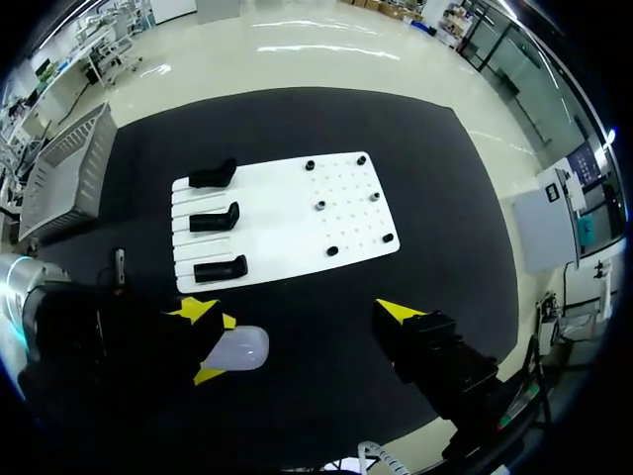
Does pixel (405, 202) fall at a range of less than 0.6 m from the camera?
Yep
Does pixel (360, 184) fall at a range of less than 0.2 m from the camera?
Nope
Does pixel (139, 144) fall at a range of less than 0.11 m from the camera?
Nope
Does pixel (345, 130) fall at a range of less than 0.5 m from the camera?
Yep
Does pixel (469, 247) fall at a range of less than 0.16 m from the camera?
Nope
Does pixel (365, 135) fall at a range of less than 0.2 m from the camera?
Nope
